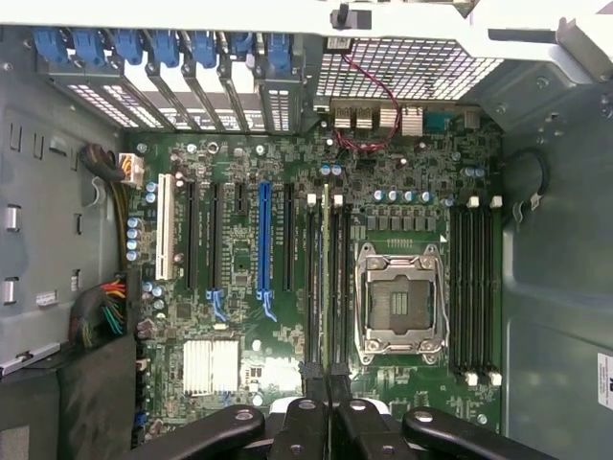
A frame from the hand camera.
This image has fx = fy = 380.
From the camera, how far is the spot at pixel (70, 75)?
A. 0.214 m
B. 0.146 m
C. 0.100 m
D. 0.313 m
A
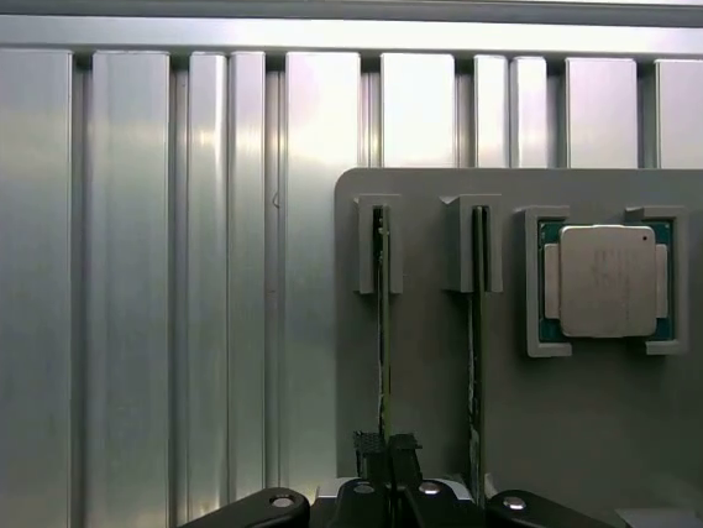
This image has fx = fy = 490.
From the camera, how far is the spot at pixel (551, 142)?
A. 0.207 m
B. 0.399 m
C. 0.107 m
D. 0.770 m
A
